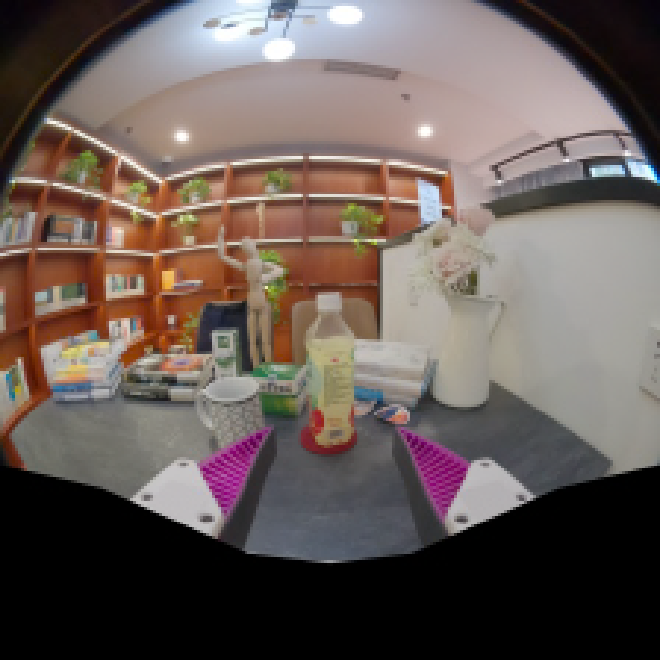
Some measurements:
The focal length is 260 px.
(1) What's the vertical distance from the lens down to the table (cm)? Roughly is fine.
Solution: The camera is at 24 centimetres.
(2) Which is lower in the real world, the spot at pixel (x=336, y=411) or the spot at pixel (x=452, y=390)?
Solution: The spot at pixel (x=452, y=390) is lower.
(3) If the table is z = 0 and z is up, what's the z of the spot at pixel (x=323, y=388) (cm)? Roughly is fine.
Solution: Its height is 10 centimetres.
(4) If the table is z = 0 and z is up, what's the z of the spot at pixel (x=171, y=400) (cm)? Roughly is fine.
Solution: Its height is 0 centimetres.
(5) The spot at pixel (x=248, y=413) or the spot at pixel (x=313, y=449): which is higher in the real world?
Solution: The spot at pixel (x=248, y=413) is higher.
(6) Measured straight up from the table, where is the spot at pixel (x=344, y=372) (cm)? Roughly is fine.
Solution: Its height is 12 centimetres.
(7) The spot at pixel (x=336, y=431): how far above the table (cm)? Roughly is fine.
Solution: It's 3 centimetres up.
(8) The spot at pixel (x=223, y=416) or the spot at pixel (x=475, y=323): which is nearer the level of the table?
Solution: The spot at pixel (x=223, y=416) is lower.
